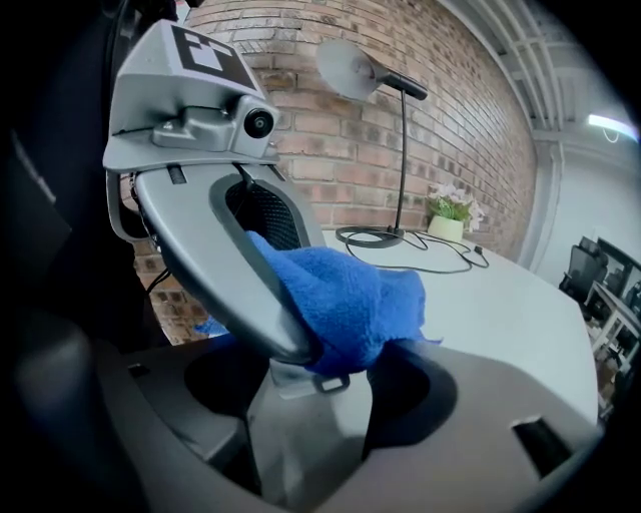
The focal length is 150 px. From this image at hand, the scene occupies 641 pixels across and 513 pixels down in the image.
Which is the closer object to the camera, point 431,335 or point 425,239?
point 431,335

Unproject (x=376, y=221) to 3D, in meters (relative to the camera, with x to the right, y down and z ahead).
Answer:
(0.182, -0.104, 0.464)

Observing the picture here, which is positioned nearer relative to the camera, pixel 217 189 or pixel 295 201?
pixel 217 189

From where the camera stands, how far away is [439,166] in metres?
0.437

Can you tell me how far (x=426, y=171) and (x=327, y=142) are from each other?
0.375 meters

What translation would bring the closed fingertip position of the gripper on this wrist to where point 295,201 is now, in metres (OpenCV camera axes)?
(-0.011, -0.092, 0.002)

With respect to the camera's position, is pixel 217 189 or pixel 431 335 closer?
pixel 217 189

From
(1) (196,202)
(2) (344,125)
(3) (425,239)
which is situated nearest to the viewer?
(1) (196,202)

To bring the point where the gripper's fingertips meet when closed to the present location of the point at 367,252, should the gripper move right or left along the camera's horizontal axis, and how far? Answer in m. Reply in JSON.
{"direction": "right", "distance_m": 0.100}

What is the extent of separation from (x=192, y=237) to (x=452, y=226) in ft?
2.037

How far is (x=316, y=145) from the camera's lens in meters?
0.335

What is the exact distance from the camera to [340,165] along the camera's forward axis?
0.369 meters

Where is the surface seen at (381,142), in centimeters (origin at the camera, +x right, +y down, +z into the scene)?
(17.9, -32.5, 36.3)

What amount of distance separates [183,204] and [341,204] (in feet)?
1.318

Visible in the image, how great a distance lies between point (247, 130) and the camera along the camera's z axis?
7.8 centimetres

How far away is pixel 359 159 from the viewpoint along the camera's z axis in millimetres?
372

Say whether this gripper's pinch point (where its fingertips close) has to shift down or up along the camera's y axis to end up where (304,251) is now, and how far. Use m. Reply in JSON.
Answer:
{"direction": "up", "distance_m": 0.054}

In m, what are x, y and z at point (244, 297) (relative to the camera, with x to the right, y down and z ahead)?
(-0.028, 0.016, 0.051)

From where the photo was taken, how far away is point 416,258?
0.906 feet

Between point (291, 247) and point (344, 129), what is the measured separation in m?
0.406

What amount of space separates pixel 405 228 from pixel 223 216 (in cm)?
57.5

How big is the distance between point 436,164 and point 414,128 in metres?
0.163

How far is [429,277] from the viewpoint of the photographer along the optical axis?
208mm

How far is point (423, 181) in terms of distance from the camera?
44.7 cm

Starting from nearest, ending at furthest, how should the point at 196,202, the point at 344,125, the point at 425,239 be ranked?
the point at 196,202 < the point at 344,125 < the point at 425,239

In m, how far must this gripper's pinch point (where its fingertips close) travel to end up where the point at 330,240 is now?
0.253

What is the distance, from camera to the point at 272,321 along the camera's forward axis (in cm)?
5.4
